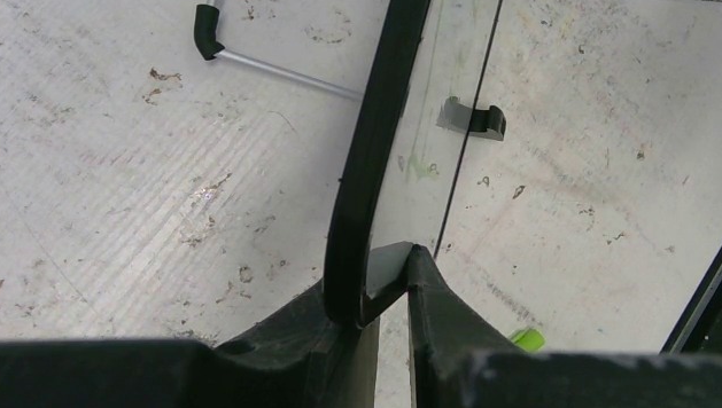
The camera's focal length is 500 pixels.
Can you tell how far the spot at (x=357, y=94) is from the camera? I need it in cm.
Approx. 27.5 centimetres.

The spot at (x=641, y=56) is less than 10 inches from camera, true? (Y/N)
N.

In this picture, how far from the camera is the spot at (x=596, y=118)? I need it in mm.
Approx. 310 millimetres.

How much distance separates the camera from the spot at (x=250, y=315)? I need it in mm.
Approx. 269 millimetres.

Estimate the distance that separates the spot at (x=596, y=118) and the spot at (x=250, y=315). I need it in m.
Approx. 0.243 metres.

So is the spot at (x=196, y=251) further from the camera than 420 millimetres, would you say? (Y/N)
N.

